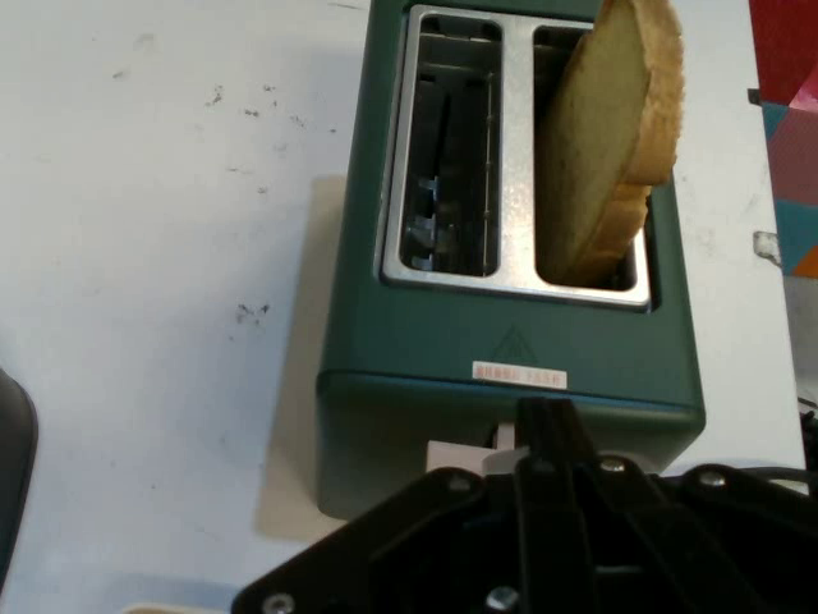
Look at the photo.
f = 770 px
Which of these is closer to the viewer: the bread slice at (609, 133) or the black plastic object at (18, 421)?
The bread slice, it seems.
